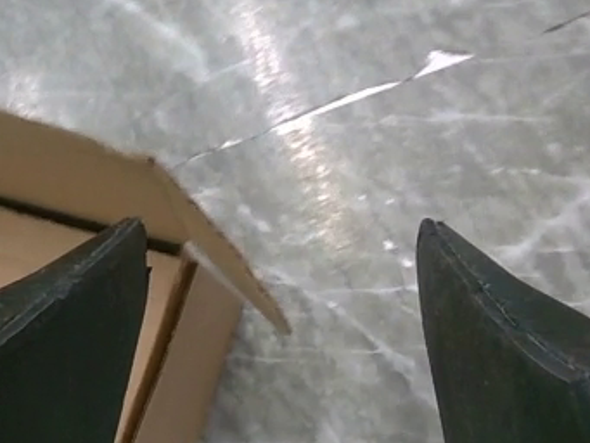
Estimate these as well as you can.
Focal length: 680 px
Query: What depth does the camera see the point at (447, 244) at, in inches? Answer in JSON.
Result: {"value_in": 4.9}
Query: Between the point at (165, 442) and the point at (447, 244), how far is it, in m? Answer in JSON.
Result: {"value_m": 0.144}
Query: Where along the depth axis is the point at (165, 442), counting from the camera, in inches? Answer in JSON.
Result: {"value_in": 9.1}
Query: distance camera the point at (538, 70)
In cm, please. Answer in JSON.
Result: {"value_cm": 31.0}
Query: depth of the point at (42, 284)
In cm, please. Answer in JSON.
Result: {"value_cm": 10.6}
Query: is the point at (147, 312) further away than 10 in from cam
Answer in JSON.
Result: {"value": false}
